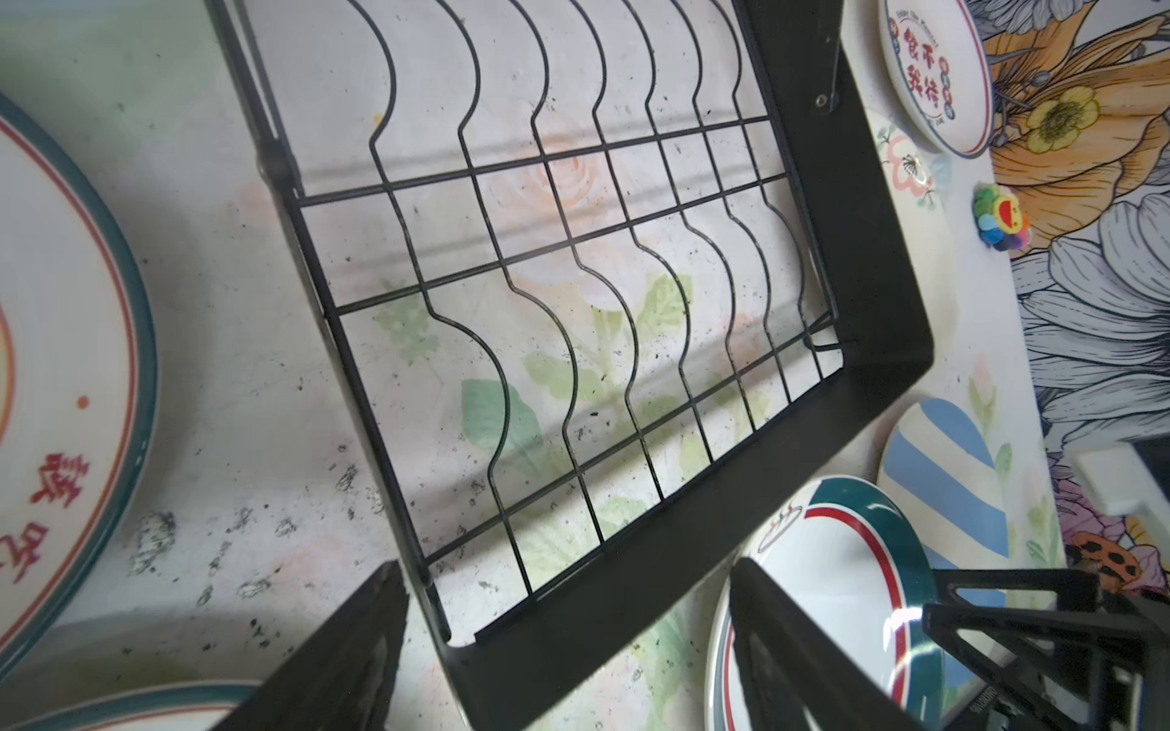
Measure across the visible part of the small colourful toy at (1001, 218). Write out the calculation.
Real size ≈ 6.8 cm
Edges: (991, 184), (1010, 249)
Size in the image = √((1010 − 991)² + (249 − 184)²) = 68 px
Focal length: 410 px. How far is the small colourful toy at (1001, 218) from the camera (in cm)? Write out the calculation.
Depth = focal length × real size ÷ size in the image = 410 × 6.8 ÷ 68 = 41.0 cm
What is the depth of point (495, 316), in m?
0.187
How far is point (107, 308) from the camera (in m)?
0.121
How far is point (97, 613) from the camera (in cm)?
12.7
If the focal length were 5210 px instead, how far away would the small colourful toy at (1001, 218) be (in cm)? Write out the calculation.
Depth = focal length × real size ÷ size in the image = 5210 × 6.8 ÷ 68 = 521.0 cm
